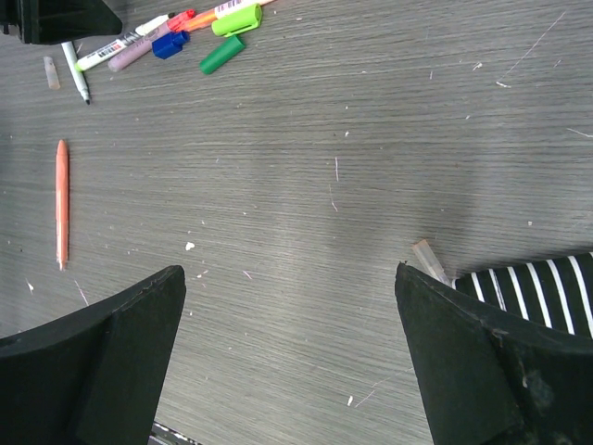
Operator: Hey, is the lime-green cap at 244,20 off to the right of your fingertips?
Robot: No
Operator: Determine whether the black-and-white striped cloth at 548,292 lies to the right or left of the gripper in image coordinates.
Robot: Right
Operator: Does the lime-green cap at 244,20 need to move down or up in the image so that it reaches the black-and-white striped cloth at 548,292?
Robot: Down
